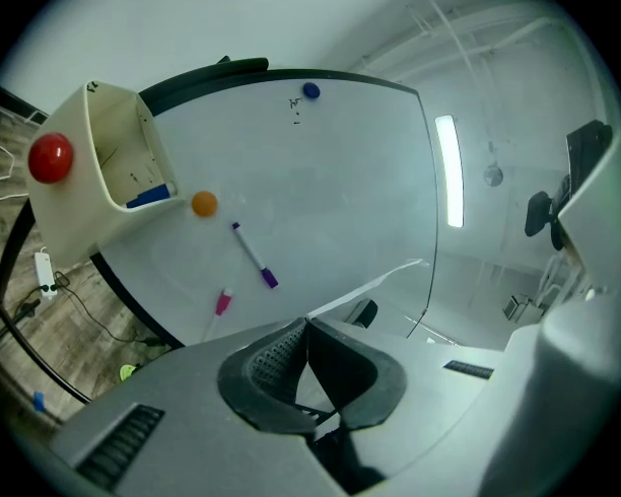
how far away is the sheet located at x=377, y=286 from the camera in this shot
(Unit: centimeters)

40.0

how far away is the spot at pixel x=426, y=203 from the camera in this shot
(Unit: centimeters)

47.1

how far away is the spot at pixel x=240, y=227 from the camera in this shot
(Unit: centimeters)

18.9

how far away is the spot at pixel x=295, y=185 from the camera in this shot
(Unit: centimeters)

21.3

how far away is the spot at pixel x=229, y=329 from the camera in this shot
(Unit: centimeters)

21.3

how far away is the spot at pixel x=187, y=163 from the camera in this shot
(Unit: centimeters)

13.6

